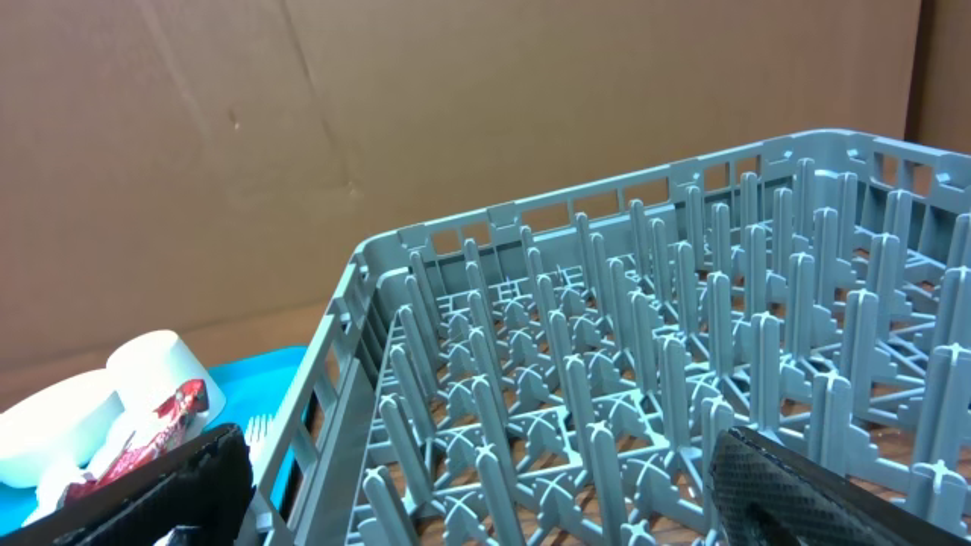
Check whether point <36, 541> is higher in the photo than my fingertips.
No
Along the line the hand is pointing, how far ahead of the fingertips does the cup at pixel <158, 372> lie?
About 0.271m
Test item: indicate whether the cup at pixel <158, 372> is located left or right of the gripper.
Left
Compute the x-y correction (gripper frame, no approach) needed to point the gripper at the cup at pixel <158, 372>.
Left 0.278m and down 0.181m
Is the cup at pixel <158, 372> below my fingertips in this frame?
No
